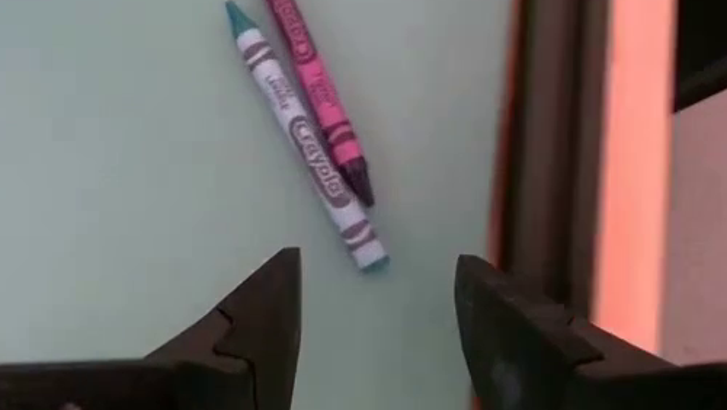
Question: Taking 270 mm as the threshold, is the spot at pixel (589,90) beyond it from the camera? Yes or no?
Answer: No

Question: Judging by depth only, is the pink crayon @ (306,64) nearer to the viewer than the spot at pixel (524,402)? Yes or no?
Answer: No

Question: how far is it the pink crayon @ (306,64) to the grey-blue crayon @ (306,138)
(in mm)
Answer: 23

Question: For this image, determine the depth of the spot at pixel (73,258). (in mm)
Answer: 135

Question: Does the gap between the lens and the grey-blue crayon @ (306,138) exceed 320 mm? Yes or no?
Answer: No

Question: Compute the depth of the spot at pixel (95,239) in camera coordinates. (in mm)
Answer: 135

